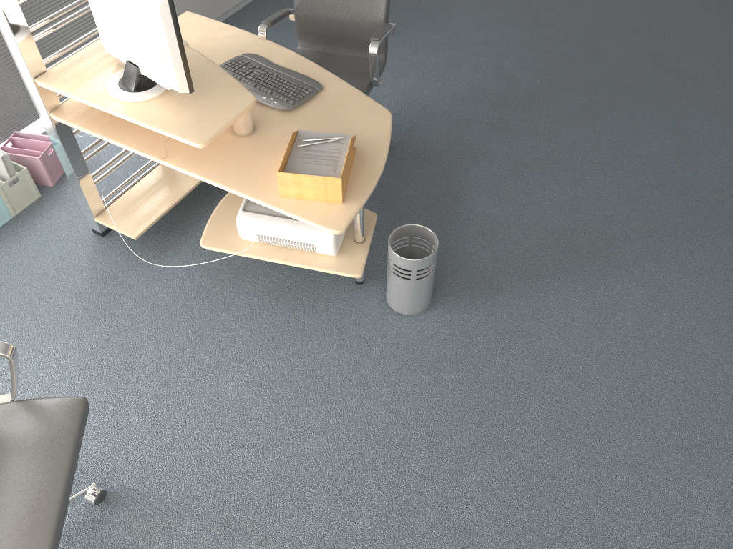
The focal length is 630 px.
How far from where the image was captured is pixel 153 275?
2.99 m

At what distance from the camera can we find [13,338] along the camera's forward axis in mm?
2754

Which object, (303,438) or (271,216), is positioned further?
(271,216)

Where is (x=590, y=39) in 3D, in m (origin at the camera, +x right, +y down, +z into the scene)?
(1.56, -1.64, 4.42)

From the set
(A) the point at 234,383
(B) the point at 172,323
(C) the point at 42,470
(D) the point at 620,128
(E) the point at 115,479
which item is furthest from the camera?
(D) the point at 620,128

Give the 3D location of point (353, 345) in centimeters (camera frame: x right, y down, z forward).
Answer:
(-5, 31, 274)

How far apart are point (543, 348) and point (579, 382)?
0.68 feet

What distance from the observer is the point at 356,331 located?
279cm

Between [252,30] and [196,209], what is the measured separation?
1.84 meters

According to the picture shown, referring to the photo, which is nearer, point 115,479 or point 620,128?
point 115,479

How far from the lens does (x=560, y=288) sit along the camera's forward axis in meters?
2.95

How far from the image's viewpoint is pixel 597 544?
7.21ft

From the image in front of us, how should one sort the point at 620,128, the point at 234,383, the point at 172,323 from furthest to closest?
the point at 620,128
the point at 172,323
the point at 234,383

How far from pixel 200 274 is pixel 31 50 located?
3.75 ft

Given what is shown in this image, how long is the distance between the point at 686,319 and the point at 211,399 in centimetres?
209

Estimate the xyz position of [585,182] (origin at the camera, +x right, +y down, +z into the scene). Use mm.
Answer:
(1184, -498, 3436)

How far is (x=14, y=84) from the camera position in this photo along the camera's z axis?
3437mm

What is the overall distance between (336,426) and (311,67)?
5.13 feet

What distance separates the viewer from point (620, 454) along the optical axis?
95.0 inches

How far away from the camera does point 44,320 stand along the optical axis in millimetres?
2819

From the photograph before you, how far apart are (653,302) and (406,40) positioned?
2535 mm

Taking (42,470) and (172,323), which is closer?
(42,470)

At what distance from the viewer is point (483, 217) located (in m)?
3.26
